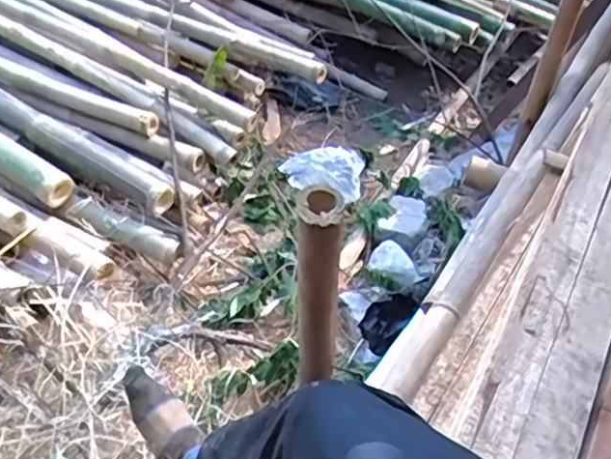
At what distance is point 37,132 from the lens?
5.424 feet

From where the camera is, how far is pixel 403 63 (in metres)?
2.216

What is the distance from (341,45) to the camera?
2.217 metres

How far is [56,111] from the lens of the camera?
69.64 inches

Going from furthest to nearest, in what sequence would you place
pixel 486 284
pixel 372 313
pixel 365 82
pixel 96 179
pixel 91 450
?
1. pixel 365 82
2. pixel 96 179
3. pixel 372 313
4. pixel 91 450
5. pixel 486 284

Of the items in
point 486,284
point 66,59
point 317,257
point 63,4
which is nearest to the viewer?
point 317,257

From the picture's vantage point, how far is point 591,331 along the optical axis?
636mm

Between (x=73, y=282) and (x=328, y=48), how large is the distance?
1.238 metres

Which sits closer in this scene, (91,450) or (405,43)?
(91,450)

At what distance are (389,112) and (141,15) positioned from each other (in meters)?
0.860

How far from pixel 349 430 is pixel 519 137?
1.104 meters

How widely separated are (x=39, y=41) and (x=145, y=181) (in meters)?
0.650

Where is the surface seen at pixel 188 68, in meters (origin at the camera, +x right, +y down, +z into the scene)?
(-0.374, -0.517, 2.036)

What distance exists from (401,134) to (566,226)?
146.0 centimetres

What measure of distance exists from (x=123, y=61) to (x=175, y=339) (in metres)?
0.915

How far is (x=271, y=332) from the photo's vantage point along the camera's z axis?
1.519 metres

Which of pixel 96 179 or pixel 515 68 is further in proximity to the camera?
pixel 515 68

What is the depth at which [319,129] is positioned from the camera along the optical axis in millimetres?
2062

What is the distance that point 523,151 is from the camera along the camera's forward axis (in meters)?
1.191

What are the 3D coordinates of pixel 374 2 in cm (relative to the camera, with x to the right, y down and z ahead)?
(22.4, -74.3, 208.1)

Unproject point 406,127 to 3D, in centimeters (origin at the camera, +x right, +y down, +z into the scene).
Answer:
(34.4, -34.7, 215.6)

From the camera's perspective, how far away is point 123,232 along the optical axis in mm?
1556

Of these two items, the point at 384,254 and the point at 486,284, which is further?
the point at 384,254
